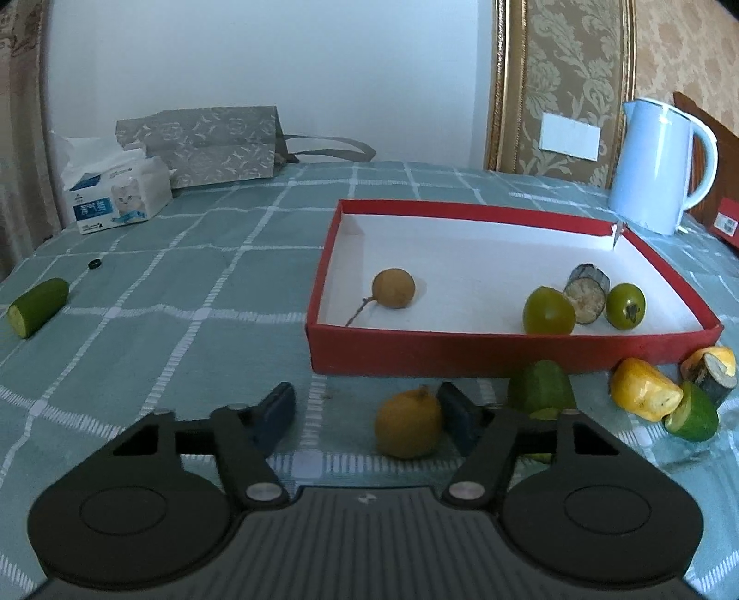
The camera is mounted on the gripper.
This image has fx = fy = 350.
Trimming the image from the top edge downward, which of the brown round fruit at x=394, y=289 or the orange fruit at x=408, y=429 stays visible longer?
The orange fruit.
Leaving out the nearer of the brown round fruit at x=394, y=289 and the orange fruit at x=408, y=429 to the camera, is the brown round fruit at x=394, y=289 the one left?
Yes.
If this photo were rotated 180 degrees, which would then sit nearer the top edge, the brown round fruit at x=394, y=289 or the orange fruit at x=408, y=429?
The orange fruit.
If the orange fruit at x=408, y=429 were picked up and set down right beside the brown round fruit at x=394, y=289, would it have moved mostly toward the camera or away from the camera?
Away from the camera.
